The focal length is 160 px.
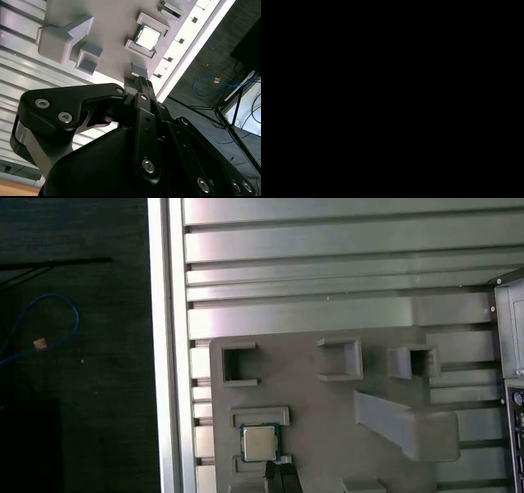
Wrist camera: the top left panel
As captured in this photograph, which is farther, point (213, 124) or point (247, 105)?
point (213, 124)

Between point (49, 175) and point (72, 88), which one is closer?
point (49, 175)

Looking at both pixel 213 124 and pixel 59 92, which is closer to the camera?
pixel 59 92

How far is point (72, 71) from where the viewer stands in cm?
33.2

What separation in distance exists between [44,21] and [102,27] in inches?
3.94

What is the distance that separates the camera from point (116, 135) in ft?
0.269

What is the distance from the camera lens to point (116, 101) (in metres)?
0.110

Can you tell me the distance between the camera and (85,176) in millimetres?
56

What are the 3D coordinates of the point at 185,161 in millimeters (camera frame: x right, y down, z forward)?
(25, 29, 73)

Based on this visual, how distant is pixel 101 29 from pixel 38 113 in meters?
0.246

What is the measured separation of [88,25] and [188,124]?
9.25 inches

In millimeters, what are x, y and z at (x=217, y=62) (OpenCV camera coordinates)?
(657, -258, 1203)

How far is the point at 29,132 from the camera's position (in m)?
0.074

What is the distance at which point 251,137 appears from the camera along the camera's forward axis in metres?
1.642

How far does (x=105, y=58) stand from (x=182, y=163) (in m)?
0.269

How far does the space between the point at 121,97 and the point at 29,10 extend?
0.899 ft

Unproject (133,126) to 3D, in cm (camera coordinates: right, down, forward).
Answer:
(0.2, 1.6, 9.0)

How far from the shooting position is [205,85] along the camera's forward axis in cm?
131.3

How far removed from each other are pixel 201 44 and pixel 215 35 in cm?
96.9

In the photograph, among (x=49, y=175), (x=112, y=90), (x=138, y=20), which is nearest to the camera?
(x=49, y=175)

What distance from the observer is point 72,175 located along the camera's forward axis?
55mm

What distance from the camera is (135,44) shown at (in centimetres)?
28.4

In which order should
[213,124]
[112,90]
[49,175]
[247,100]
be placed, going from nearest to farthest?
[49,175] < [112,90] < [247,100] < [213,124]
